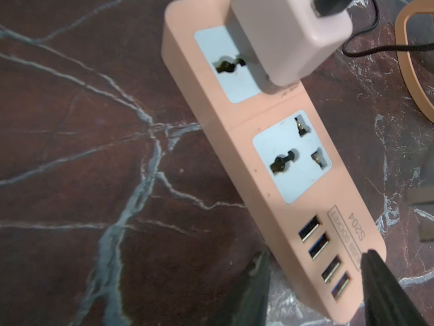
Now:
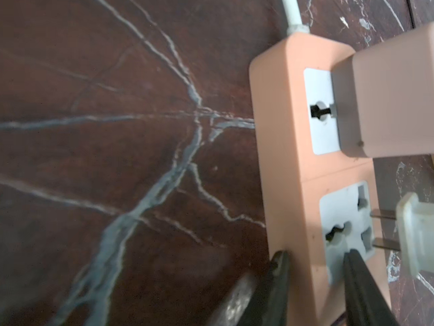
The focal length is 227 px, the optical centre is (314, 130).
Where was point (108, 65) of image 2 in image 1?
[62, 115]
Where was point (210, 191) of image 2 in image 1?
[182, 190]
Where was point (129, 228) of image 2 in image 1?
[119, 235]
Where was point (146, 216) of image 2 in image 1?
[131, 223]
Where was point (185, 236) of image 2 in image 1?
[170, 230]
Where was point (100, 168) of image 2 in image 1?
[81, 195]
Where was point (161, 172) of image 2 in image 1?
[133, 186]
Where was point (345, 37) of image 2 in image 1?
hidden
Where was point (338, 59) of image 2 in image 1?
moved
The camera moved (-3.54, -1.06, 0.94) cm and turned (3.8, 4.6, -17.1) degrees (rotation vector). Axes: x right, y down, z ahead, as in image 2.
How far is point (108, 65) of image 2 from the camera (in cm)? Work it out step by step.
Same point in image 1: (62, 115)
Lens distortion: small
With the camera's turn undone = (62, 115) rotated by (-3.8, -4.6, 17.1) degrees = (37, 47)
Disparity in x = 37 - 108 = -71 px
Pixels from centre = 37 - 314 = -277 px
Depth = (focal length × move right - pixels from centre × move ahead) / disparity = (227 × (-3.54) - (-277) × 0.94) / (-71) = (-803.58 - (-260.38)) / (-71) = -543.2 / (-71) = 7.7 cm
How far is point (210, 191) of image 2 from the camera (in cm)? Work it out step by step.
Same point in image 1: (182, 190)
Lens distortion: small, but non-square pixels can throw off triangulation
Estimated depth ≈ 9.2 cm
